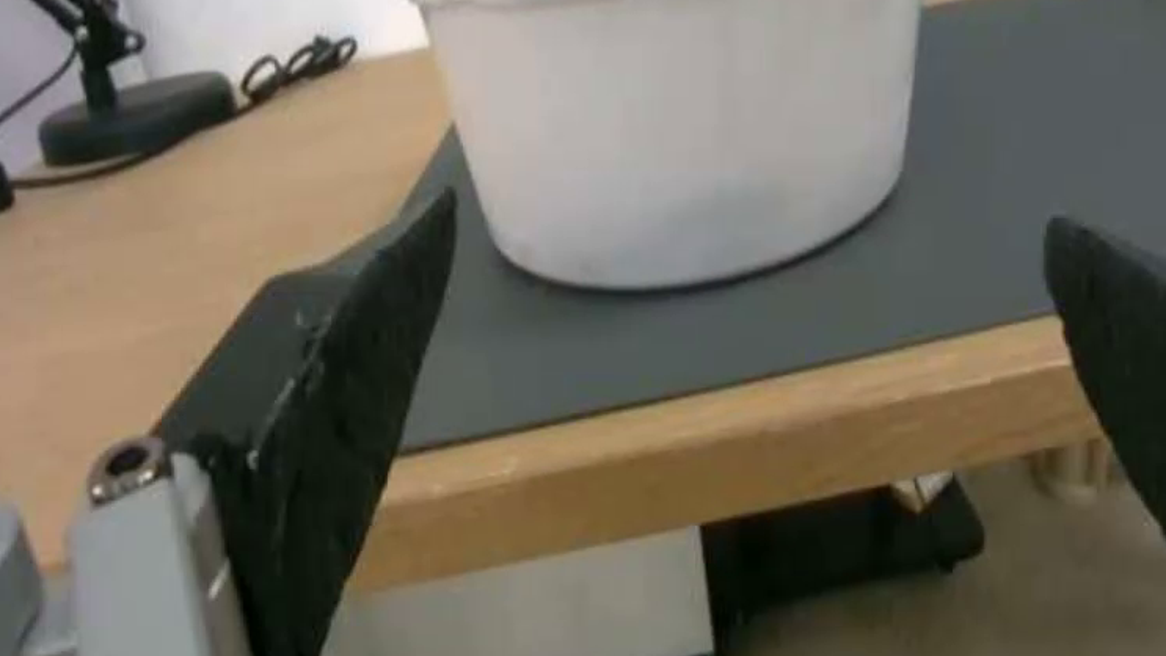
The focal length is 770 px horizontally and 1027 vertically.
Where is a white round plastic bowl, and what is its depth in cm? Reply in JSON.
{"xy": [681, 77], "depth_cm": 26.9}
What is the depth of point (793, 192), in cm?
30.3
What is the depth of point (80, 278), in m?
0.423
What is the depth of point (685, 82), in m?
0.270
